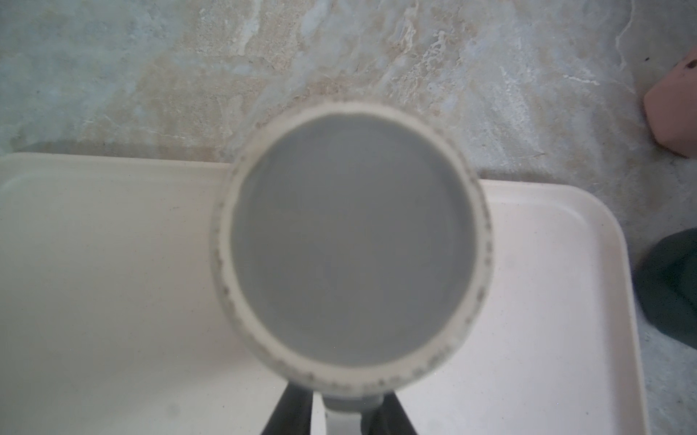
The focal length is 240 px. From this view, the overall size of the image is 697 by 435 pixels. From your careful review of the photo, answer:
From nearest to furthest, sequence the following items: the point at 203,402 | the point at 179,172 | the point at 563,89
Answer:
the point at 203,402
the point at 179,172
the point at 563,89

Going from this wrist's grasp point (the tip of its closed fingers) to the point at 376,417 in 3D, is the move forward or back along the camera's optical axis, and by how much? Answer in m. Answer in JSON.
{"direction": "back", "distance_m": 0.030}

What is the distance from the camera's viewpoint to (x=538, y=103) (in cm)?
17.3

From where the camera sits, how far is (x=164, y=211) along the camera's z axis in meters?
0.148

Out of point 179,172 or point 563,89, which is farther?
point 563,89

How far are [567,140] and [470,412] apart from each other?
0.179m

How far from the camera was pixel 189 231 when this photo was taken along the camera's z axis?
14.7cm

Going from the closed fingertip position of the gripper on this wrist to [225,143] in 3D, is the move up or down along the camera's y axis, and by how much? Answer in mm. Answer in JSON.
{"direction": "up", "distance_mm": 105}

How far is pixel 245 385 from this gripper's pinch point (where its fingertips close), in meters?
0.070

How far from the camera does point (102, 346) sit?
0.135 meters

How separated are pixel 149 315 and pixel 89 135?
0.382 feet

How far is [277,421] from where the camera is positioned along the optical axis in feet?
0.205

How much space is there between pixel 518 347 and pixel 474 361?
0.093 ft

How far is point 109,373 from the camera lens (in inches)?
5.26

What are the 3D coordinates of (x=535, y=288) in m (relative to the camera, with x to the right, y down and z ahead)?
(0.122, 0.033, 0.149)

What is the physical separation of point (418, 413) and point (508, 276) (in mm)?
93

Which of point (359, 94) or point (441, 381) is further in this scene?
point (359, 94)

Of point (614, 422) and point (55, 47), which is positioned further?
point (55, 47)

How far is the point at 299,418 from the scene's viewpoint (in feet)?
0.209

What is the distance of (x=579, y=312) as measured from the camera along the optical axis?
5.83 inches

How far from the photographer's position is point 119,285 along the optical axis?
0.141 metres

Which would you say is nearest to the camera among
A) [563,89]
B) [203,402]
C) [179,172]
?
[203,402]

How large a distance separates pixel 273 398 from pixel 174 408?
0.054 metres

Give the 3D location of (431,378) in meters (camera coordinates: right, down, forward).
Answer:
(0.054, 0.079, 0.140)

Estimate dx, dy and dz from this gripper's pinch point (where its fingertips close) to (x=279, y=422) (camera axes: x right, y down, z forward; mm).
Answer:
(-14, -5, -32)

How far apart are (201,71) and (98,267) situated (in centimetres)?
13.3

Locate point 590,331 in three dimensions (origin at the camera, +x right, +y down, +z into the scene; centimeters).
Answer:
(15.4, 5.6, 14.7)
